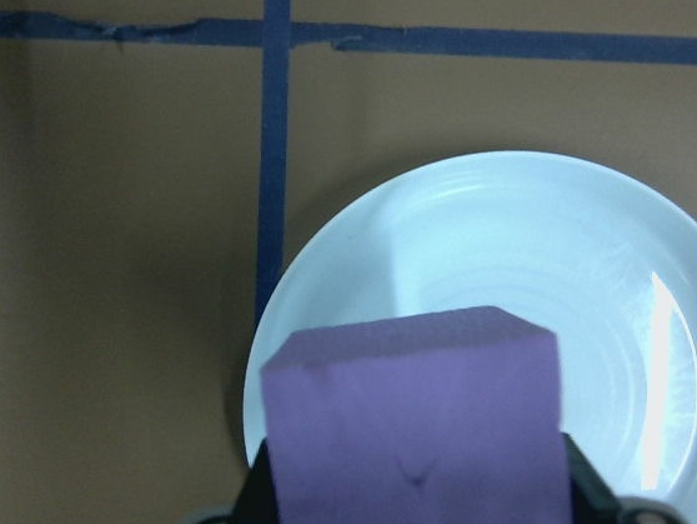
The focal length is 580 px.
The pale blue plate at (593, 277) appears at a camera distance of 0.216 m.
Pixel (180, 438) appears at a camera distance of 0.234 m.
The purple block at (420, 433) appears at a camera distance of 0.123 m.
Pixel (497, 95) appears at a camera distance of 0.216 m.
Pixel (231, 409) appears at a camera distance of 0.232 m.
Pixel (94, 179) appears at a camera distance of 0.226 m.
